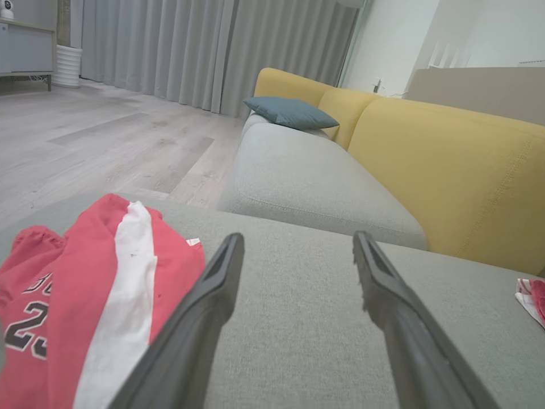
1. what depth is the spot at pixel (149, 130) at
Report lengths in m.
2.15
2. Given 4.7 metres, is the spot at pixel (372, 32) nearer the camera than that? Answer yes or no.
yes
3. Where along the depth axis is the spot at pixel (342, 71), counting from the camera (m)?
3.45
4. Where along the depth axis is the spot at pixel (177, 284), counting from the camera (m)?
0.25
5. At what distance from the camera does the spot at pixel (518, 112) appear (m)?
0.91
